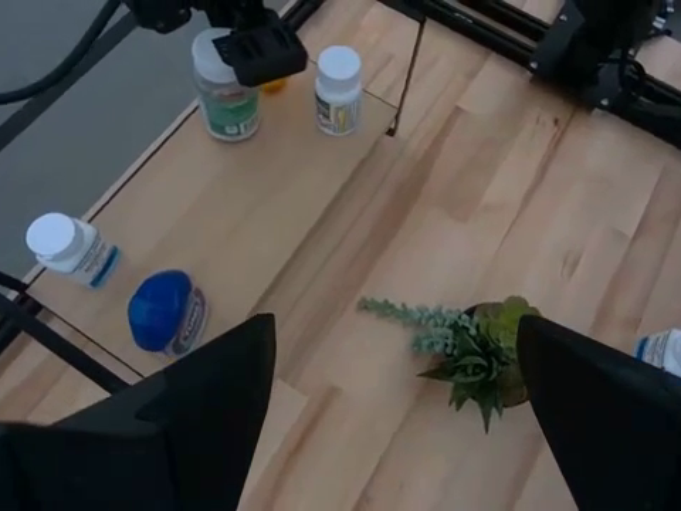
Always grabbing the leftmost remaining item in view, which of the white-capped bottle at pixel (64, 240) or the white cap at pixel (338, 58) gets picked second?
The white cap
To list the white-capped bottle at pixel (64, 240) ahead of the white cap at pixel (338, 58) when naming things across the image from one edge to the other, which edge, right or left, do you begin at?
Left
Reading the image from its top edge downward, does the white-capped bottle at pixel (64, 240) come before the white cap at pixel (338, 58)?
No
